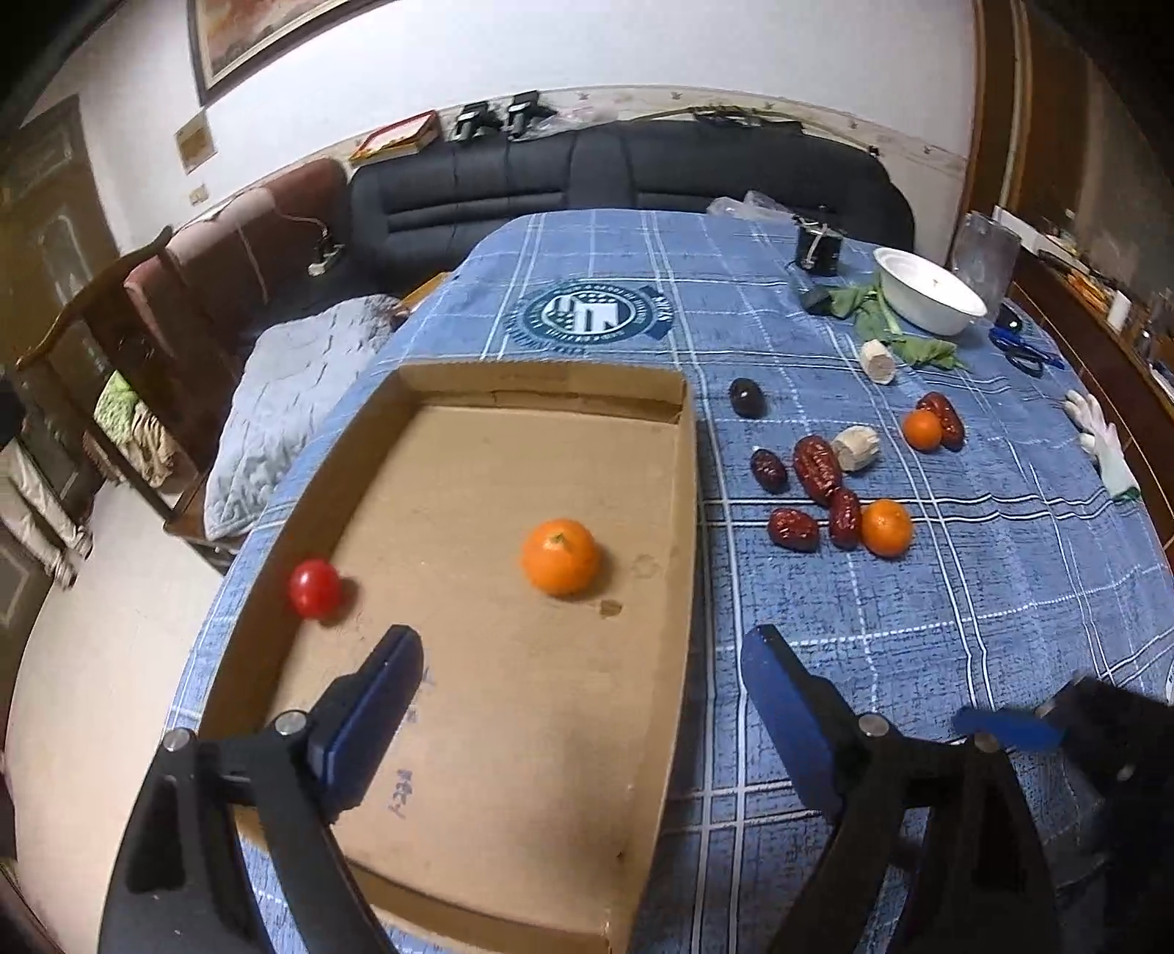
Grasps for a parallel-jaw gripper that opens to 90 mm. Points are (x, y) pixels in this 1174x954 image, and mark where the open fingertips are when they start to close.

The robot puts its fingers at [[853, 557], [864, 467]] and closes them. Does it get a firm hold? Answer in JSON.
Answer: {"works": false, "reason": "blocked"}

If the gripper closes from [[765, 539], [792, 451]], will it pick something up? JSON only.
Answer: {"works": false, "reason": "finger_hits_object"}

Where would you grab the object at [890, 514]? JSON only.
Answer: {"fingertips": [[814, 516], [911, 549]]}

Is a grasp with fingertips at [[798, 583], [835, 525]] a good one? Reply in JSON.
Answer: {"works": false, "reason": "slips"}

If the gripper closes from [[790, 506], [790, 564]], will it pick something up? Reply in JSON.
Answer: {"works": true}

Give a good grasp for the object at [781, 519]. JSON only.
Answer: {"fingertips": [[769, 564], [806, 507]]}

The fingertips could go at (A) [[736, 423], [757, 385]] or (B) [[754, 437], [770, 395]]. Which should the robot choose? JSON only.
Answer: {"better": "A", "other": "slips"}

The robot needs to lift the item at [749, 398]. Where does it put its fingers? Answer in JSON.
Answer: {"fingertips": [[693, 393], [794, 412]]}

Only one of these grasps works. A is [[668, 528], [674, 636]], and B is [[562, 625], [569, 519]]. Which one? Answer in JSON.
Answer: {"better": "B", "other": "misses"}

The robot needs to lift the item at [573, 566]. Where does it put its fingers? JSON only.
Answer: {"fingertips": [[505, 578], [620, 558]]}

